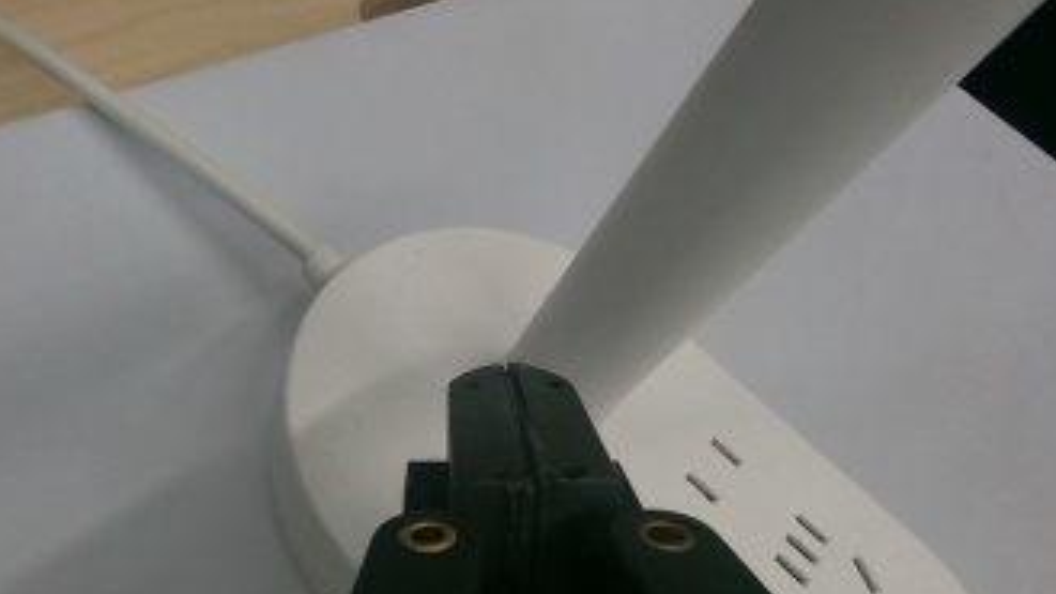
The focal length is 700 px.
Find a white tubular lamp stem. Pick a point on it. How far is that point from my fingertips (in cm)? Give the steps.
Where the fingertips would meet: pixel (499, 425), depth ≈ 11.4 cm
White tubular lamp stem: pixel (832, 65), depth ≈ 5.9 cm
Ahead = object depth − fingertip depth = 5.9 − 11.4 = -5.5 cm
Right of the fingertips ≈ 2.4 cm
Down from the fingertips ≈ -3.4 cm
Straight-line distance = √(ahead² + right² + down²) = √((-5.5)² + 2.4² + (-3.4)²) = 6.9 cm
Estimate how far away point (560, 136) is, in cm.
24.3
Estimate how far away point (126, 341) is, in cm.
15.8
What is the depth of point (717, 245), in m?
0.08
